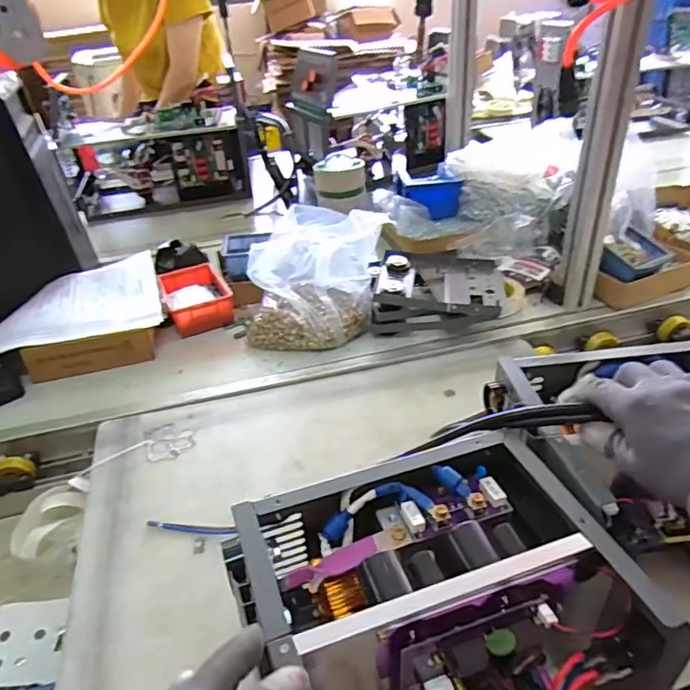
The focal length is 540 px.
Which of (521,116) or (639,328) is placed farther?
(521,116)

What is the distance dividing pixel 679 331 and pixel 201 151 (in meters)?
1.079

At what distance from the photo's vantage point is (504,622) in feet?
1.122

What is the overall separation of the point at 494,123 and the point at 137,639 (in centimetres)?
181.8

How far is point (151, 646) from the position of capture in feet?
1.516

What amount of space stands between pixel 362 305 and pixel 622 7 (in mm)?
470

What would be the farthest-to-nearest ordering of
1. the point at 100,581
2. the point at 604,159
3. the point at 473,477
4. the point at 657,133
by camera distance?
1. the point at 657,133
2. the point at 604,159
3. the point at 100,581
4. the point at 473,477

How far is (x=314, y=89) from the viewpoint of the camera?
1.228 meters

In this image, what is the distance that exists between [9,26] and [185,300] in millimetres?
477

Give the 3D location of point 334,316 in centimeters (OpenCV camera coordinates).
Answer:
(-1.5, -4.0, 77.4)

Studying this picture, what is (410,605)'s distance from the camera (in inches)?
12.99

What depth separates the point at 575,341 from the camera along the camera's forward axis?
824 mm

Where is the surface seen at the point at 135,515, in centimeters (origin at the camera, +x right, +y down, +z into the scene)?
(-22.0, 17.9, 56.8)

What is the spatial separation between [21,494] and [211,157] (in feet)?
3.037

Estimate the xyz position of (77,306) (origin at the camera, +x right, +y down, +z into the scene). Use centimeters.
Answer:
(-40.8, -5.9, 82.6)

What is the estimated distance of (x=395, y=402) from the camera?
691 millimetres

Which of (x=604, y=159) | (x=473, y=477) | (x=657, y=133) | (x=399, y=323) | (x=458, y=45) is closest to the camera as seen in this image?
(x=473, y=477)

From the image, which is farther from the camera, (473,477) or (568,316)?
(568,316)

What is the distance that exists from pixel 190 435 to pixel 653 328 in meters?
0.712

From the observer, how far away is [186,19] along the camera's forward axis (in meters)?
1.470

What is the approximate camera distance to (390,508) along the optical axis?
42.5 centimetres

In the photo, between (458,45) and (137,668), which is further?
(458,45)

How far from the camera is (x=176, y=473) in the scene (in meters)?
0.613
